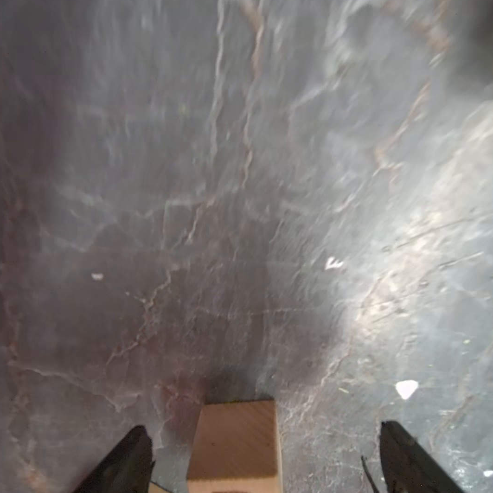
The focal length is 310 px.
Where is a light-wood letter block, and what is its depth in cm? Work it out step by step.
Pixel: (233, 477)
Endpoints: (187, 473), (281, 468)
Size in pixels = √((281 − 187)² + (473 − 468)²) = 94 px
Actual size ≈ 3.1 cm
Depth = focal length × actual size ÷ size in pixels = 310 × 3.1 ÷ 94 = 10.2 cm
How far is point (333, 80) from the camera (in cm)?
8.6
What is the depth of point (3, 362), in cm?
12.0
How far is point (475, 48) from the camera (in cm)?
8.3
